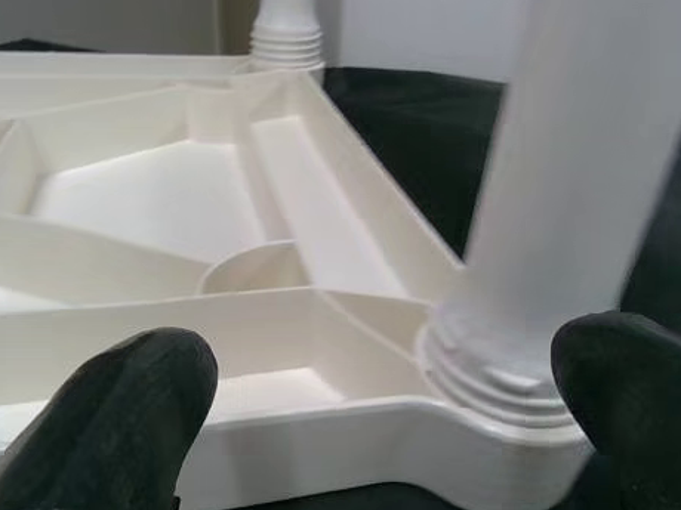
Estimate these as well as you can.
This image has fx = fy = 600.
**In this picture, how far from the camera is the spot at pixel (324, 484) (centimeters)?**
Approximately 15.0 centimeters

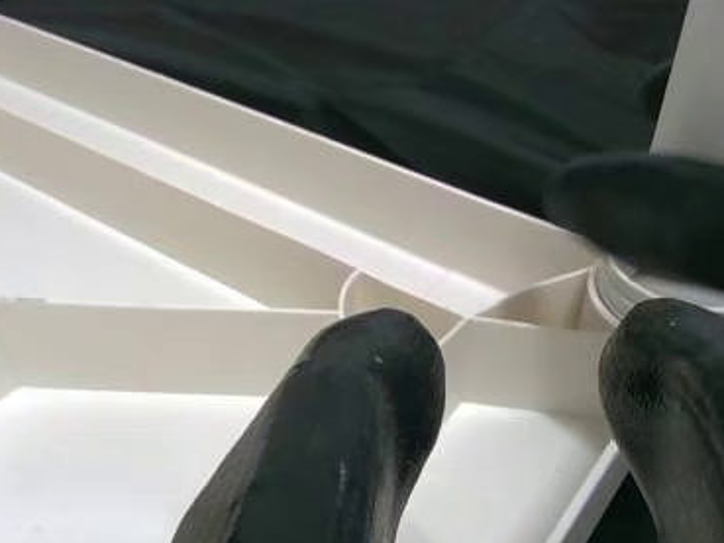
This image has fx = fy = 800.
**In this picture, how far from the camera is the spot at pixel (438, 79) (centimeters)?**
Approximately 33.5 centimeters

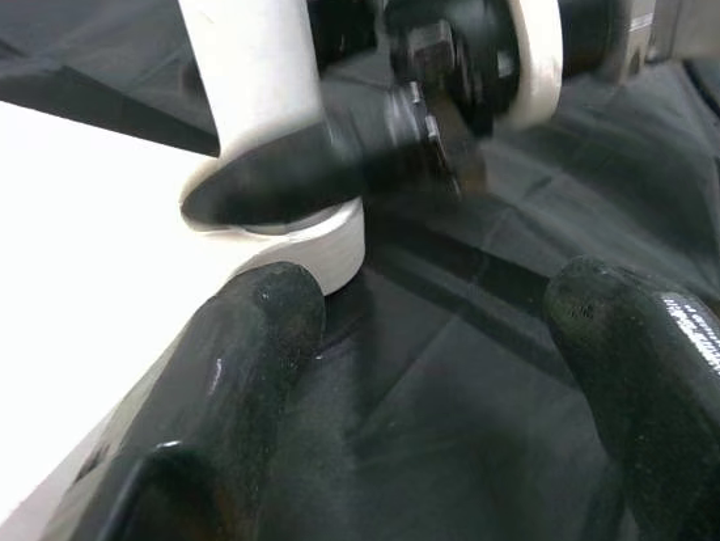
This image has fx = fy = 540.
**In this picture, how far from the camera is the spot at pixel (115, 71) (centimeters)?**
Approximately 30.3 centimeters

